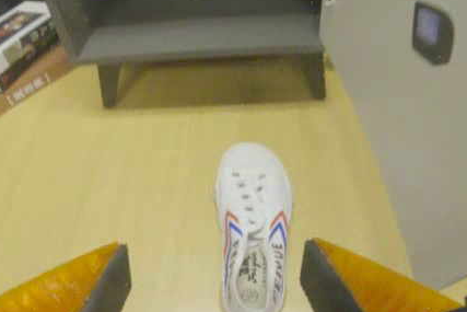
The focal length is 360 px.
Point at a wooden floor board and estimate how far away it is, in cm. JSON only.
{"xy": [43, 183], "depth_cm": 47.4}
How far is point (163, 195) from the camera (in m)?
0.45
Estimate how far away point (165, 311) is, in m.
0.32
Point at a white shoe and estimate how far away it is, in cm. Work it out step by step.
Pixel: (253, 231)
Endpoints: (222, 233), (288, 233)
Size in the image = 288 - 222 = 66 px
Physical size ~ 6.6 cm
Depth = focal length * physical size / size in the image = 360 * 6.6 / 66 = 36.0 cm
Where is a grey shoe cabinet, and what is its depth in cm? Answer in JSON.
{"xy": [196, 30], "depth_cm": 49.3}
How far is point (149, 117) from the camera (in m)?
0.56
